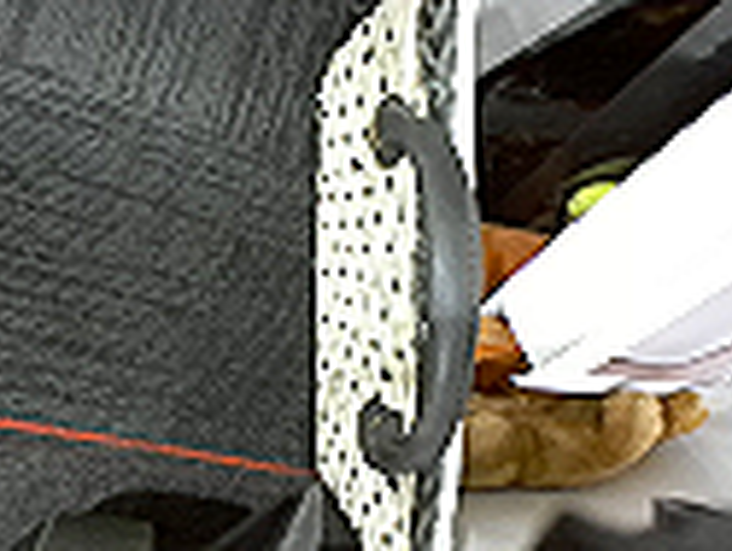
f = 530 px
- What distance is there between the spot at pixel (535, 495) and the basket at (371, 278)? Reply in plain English.
- As the crow flies, the spot at pixel (535, 495) to the basket at (371, 278) is 15.8 centimeters.
- how far away is the spot at pixel (717, 483) from the camera in this shot
Reply in plain English.
- Relative to the camera, the spot at pixel (717, 483) sits at a depth of 30.7 centimeters.
- Find the distance between the basket at (371, 278) and the camera. Reply in plain English.
- The distance from the camera to the basket at (371, 278) is 25.2 centimeters.
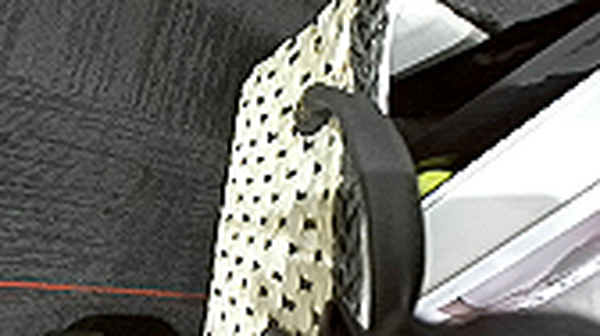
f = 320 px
- What distance is there between the spot at pixel (119, 248) and the spot at pixel (219, 119)? Reply in plain English.
- As the crow flies, the spot at pixel (119, 248) to the spot at pixel (219, 119) is 18.4 centimeters.
- how far away is the spot at pixel (151, 55) from the camera in this shot
Reply in plain English.
- Relative to the camera, the spot at pixel (151, 55) sits at a depth of 35.5 centimeters.
- Find the distance between the spot at pixel (223, 94) and the camera. Reply in plain English.
- The distance from the camera to the spot at pixel (223, 94) is 39.6 centimeters.
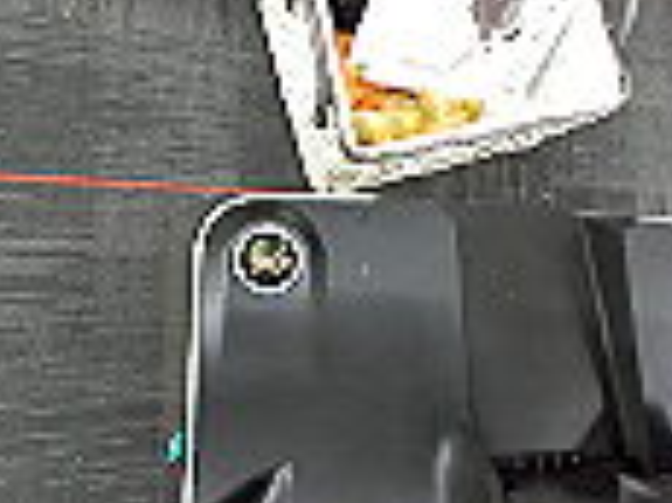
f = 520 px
- What distance is there between the basket at (458, 73) and the spot at pixel (423, 160)? Reply in plain English.
- As the crow flies, the basket at (458, 73) to the spot at pixel (423, 160) is 11.5 centimeters.
- how far away is the basket at (458, 73) from the camera in this shot
Reply in plain English.
- Relative to the camera, the basket at (458, 73) sits at a depth of 64.6 centimeters.
- Find the distance between the spot at pixel (166, 184) and the camera. Reply in plain English.
- The distance from the camera to the spot at pixel (166, 184) is 66.3 centimeters.
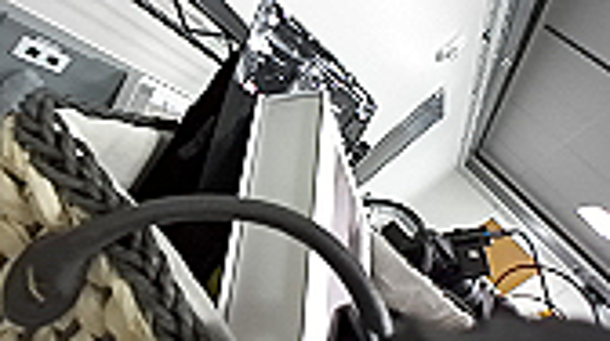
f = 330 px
- What distance is there between the spot at pixel (390, 56) and the spot at pixel (604, 252)? Reply in plain English.
- As the crow flies, the spot at pixel (390, 56) to the spot at pixel (604, 252) is 309.6 centimeters.
- how far away is the spot at pixel (586, 259) from the camera in this shot
Reply in plain English.
- Relative to the camera, the spot at pixel (586, 259) sits at a depth of 299.8 centimeters.
- Find the distance between the spot at pixel (502, 197) and the camera. Reply in plain English.
- The distance from the camera to the spot at pixel (502, 197) is 339.7 centimeters.
